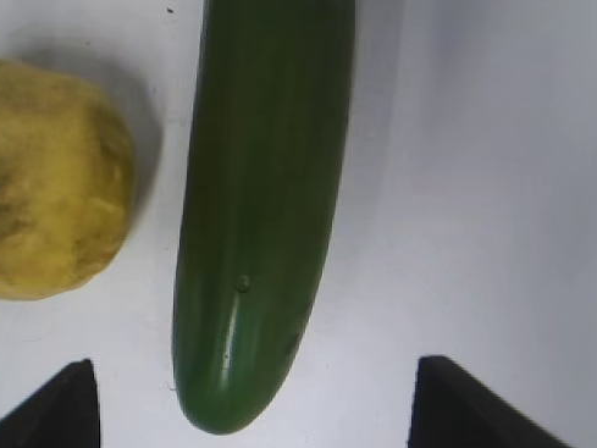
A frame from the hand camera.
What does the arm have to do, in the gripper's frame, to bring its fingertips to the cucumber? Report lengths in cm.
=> right: 0.4 cm, up: 1.7 cm, forward: 6.8 cm
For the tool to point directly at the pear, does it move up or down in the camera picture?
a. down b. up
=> b.
